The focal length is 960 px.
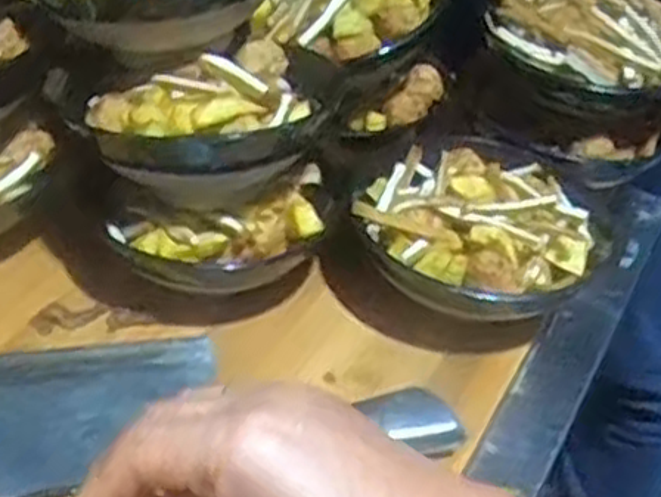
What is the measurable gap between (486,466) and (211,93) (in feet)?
0.68

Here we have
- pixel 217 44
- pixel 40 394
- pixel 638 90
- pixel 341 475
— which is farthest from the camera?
pixel 638 90

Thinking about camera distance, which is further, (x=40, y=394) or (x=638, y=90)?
(x=638, y=90)

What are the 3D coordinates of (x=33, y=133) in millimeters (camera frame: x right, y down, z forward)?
(-156, -61, 496)

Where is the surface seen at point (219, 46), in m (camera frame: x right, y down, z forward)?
(-0.054, -0.099, 0.467)

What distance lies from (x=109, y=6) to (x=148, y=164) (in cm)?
8.1

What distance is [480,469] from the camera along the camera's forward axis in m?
0.44

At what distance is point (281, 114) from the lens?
16.90 inches

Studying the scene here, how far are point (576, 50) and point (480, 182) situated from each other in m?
0.12

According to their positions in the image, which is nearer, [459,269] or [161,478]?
[161,478]

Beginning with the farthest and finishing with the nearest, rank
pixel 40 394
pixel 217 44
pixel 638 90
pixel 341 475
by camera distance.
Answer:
pixel 638 90 > pixel 217 44 > pixel 40 394 > pixel 341 475

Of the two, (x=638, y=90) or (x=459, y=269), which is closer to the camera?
(x=459, y=269)

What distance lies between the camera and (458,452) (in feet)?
1.35

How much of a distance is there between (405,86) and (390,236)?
17.2 cm

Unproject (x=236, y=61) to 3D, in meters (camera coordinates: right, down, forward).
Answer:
(-0.046, -0.092, 0.470)

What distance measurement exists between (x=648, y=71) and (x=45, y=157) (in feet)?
1.09

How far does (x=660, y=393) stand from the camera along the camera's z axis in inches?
40.85

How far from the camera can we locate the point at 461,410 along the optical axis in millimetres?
450

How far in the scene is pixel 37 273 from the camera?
48.6 cm

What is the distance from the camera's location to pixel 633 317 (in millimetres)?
948

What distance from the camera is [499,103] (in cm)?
61.5

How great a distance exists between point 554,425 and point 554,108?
0.676 feet

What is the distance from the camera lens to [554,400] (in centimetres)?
47.9
